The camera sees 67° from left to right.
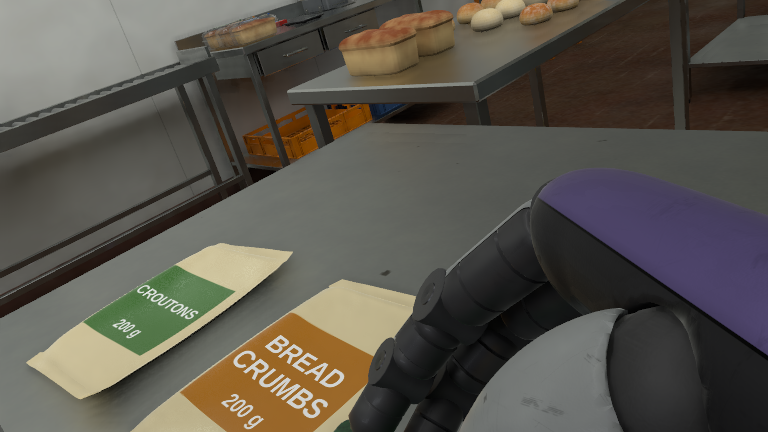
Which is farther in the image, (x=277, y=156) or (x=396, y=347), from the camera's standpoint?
(x=277, y=156)

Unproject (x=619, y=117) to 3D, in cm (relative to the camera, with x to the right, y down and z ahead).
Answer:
(131.0, -54.8, 322.1)

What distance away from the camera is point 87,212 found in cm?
315.7

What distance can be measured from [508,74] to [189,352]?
830mm

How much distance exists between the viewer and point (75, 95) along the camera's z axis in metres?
3.042

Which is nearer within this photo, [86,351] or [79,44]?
[86,351]

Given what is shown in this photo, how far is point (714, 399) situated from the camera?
102mm

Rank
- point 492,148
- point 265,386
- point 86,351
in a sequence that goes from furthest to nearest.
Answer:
point 492,148
point 86,351
point 265,386

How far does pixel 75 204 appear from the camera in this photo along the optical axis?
311.0 centimetres

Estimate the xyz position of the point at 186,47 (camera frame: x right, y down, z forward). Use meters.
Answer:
(-1.158, -0.988, 3.395)

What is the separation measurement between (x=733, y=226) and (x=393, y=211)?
563mm

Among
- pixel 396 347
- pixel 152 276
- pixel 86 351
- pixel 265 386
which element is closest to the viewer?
pixel 396 347

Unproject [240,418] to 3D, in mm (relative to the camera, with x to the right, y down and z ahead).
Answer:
(-100, 141, 405)

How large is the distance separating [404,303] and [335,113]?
348.1cm

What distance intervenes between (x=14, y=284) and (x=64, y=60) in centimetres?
117.7

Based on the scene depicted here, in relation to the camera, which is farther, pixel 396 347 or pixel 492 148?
pixel 492 148

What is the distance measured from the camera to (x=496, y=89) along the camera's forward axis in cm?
109.9

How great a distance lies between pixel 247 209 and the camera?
81.7 centimetres

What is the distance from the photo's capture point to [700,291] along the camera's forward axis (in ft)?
0.375

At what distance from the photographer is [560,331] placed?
0.135m

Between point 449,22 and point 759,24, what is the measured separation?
2.898 m

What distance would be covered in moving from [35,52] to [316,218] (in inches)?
112.19

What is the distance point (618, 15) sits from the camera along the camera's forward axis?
1401mm
